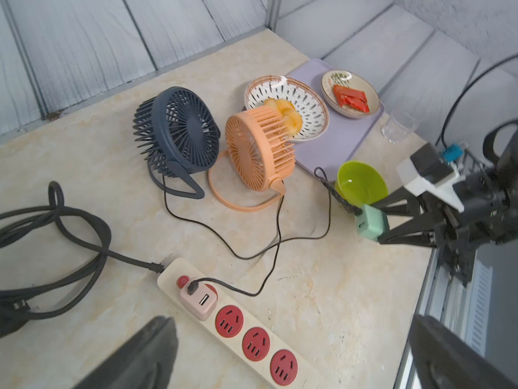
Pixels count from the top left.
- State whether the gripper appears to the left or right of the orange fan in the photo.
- right
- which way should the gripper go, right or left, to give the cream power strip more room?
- right
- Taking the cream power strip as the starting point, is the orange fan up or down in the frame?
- up
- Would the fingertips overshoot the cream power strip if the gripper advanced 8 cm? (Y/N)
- N
